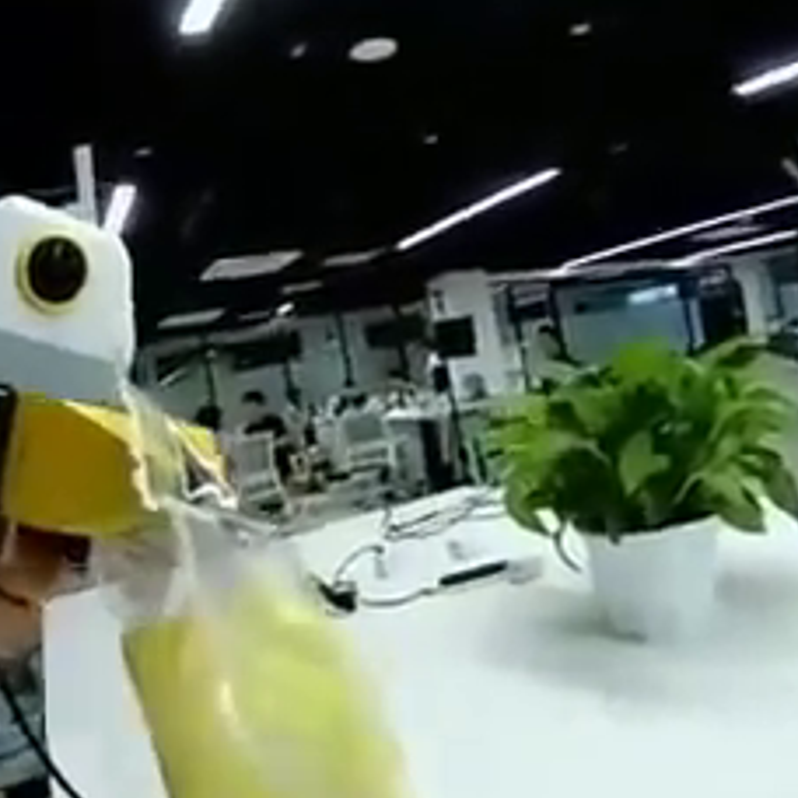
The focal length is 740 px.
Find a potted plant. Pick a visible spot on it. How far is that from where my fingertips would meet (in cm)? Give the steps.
Where the fingertips would meet: pixel (505, 746), depth ≈ 12.8 cm
Potted plant: pixel (652, 453), depth ≈ 70.7 cm
Ahead = object depth - fingertip depth = 70.7 - 12.8 = 57.9 cm
Right of the fingertips ≈ 19.4 cm
Down from the fingertips ≈ -4.7 cm
Distance = √(ahead² + right² + down²) = √(57.9² + 19.4² + (-4.7)²) = 61.2 cm
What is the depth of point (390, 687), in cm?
77.7
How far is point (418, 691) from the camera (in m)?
0.76
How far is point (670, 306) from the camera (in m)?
5.63
